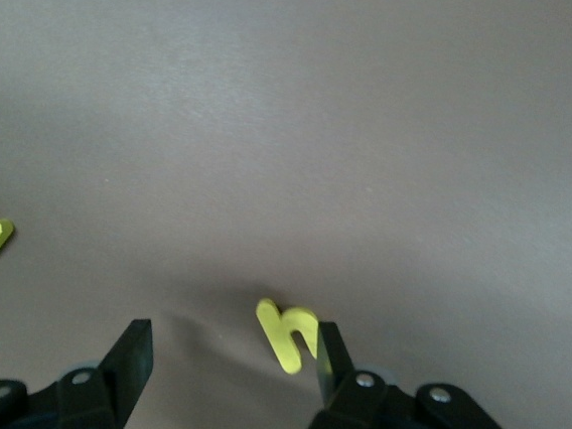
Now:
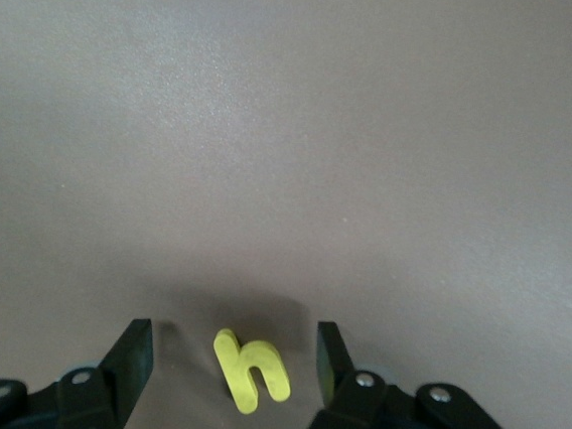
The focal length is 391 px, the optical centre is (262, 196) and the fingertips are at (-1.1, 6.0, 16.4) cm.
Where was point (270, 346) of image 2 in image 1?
[309, 311]
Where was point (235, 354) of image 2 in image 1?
[276, 321]
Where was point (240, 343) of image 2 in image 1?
[280, 311]
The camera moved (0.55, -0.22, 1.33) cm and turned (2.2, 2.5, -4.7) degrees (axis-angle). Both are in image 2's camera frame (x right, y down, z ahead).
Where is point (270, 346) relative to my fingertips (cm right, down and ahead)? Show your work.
Same point in image 1: (309, 311)
Lens distortion: small
With the camera's turn undone = (309, 311) rotated by (-2.2, -2.5, 4.7) degrees = (282, 330)
Parallax in y = 330 - 346 = -16 px
Pixels from centre = 330 - 196 = 134 px
Depth = (focal length * move down - pixels from centre * move ahead) / parallax = (391 * (-0.22) - 134 * 1.33) / (-16) = (-86.02 - 178.22) / (-16) = -264.24 / (-16) = 16.5 cm
Right of the camera = (x - centre x) * depth / focal length = (270 - 262) * 16.5 / 391 = 0.3 cm
Down from the camera = (y - centre y) * depth / focal length = (346 - 196) * 16.5 / 391 = 6.3 cm
From the fingertips = (right, down, depth) - fingertips = (0.3, 6.3, 16.5) - (-1.1, 6.0, 16.4) = (1.4, 0.3, 0.1) cm
Would the fingertips close on that exact spot? yes
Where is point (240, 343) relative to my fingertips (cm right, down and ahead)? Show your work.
Same point in image 1: (280, 311)
Lens distortion: small
With the camera's turn undone = (280, 311) rotated by (-2.2, -2.5, 4.7) degrees = (253, 328)
Parallax in y = 328 - 343 = -15 px
Pixels from centre = 328 - 196 = 132 px
Depth = (focal length * move down - pixels from centre * move ahead) / parallax = (391 * (-0.22) - 132 * 1.33) / (-15) = (-86.02 - 175.56) / (-15) = -261.58 / (-15) = 17.4 cm
Right of the camera = (x - centre x) * depth / focal length = (240 - 262) * 17.4 / 391 = -1.0 cm
Down from the camera = (y - centre y) * depth / focal length = (343 - 196) * 17.4 / 391 = 6.5 cm
From the fingertips = (right, down, depth) - fingertips = (-1.0, 6.5, 17.4) - (-1.1, 6.0, 16.4) = (0.1, 0.5, 1.0) cm
Would the fingertips close on that exact spot? maybe
